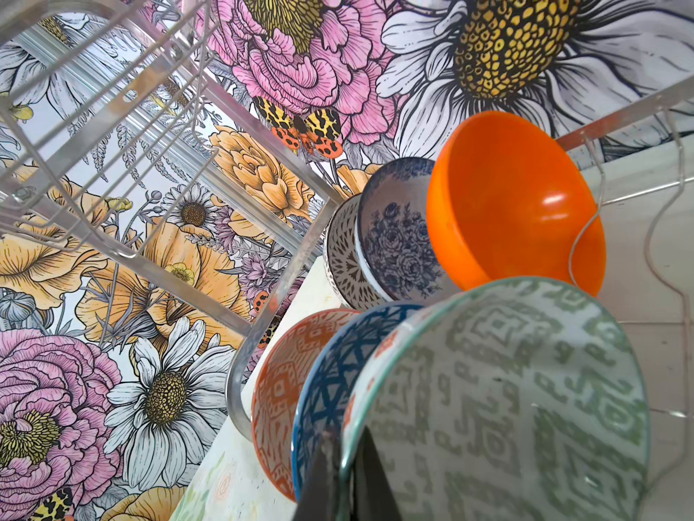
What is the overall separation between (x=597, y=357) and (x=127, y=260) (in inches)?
11.11

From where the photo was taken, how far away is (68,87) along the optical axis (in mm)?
619

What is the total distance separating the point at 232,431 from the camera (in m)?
0.563

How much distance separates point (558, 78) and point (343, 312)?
25.2 cm

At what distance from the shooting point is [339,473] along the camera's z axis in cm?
6.9

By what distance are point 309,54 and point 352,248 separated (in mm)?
242

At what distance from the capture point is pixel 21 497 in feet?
1.679

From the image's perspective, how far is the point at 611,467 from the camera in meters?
0.110

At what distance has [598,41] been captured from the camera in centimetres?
22.0

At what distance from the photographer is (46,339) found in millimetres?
555

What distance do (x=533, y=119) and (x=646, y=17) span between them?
88 millimetres

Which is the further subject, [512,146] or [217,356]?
[217,356]

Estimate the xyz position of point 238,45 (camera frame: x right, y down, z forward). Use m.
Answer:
(-0.142, -0.260, 0.392)

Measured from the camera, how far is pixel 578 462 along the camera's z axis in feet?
0.381

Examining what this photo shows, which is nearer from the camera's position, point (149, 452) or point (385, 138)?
point (385, 138)

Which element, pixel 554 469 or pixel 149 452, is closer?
pixel 554 469

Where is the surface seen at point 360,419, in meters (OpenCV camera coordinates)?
(0.003, 0.038, 0.072)

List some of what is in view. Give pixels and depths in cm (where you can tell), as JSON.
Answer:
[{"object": "orange-white geometric bowl", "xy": [280, 387], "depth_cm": 20.4}, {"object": "dish rack", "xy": [237, 374], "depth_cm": 24.9}, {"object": "dark-blue triangle bowl", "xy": [332, 383], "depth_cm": 12.4}, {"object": "grey-green bowl", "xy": [523, 396]}]
